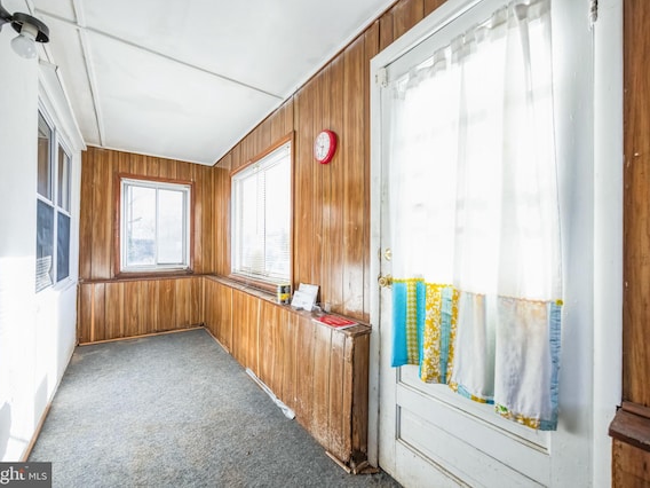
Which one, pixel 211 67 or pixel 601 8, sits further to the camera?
pixel 211 67

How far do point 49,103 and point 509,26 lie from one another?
3.41 metres

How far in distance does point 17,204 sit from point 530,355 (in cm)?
255

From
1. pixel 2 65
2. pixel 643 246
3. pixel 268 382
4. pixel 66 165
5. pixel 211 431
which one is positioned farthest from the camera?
pixel 66 165

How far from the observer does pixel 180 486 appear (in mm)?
1602

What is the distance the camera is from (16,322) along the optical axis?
1.59 meters

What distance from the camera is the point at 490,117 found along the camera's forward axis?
1.09 metres

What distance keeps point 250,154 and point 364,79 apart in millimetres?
2112

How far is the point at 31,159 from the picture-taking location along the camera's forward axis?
191cm

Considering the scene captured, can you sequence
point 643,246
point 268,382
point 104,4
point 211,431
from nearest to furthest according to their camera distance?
point 643,246 < point 104,4 < point 211,431 < point 268,382

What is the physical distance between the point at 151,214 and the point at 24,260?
10.1ft

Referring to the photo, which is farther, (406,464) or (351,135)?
(351,135)

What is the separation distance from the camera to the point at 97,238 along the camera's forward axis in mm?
4230

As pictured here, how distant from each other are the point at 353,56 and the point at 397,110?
0.71 meters

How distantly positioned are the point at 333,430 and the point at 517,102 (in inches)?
75.6

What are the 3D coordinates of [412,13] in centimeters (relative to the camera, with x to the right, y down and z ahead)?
(48, -124, 151)

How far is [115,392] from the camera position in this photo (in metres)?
2.66

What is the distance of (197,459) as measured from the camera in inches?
70.6

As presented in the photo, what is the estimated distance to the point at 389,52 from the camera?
161 cm

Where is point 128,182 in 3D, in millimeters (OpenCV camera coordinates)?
(-2924, -919, 4440)

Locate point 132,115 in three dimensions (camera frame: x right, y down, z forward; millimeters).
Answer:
(-2064, -1388, 3186)

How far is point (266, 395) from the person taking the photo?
99.9 inches

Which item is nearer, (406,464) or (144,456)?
(406,464)
